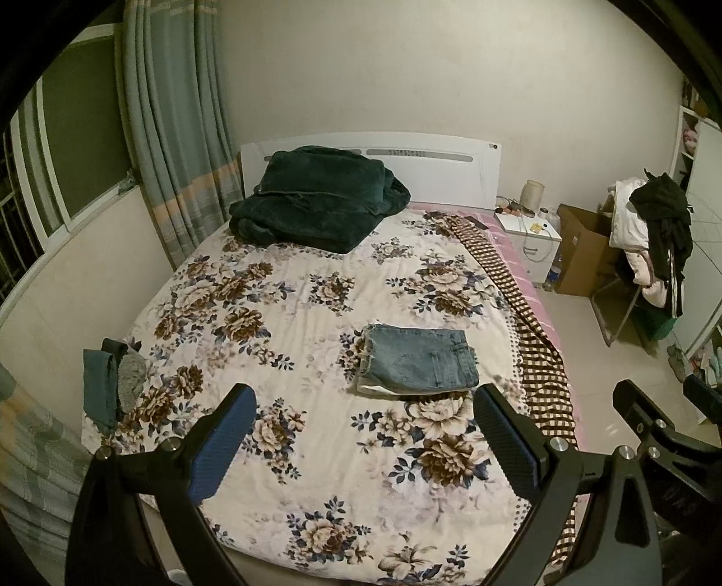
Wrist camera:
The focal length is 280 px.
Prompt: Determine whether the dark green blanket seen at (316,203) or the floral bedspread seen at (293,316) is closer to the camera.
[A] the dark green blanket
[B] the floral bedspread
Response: B

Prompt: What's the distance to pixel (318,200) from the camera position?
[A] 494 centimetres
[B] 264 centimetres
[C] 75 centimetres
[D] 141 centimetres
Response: D

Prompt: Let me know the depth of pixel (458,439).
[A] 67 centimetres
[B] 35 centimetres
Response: A

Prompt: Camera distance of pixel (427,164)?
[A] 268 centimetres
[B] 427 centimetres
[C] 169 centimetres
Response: C

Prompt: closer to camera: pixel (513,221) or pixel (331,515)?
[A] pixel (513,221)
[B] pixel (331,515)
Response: B

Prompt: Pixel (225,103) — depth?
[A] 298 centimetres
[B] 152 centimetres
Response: B

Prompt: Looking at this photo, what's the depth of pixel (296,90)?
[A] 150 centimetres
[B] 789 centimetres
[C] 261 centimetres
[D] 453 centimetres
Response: A

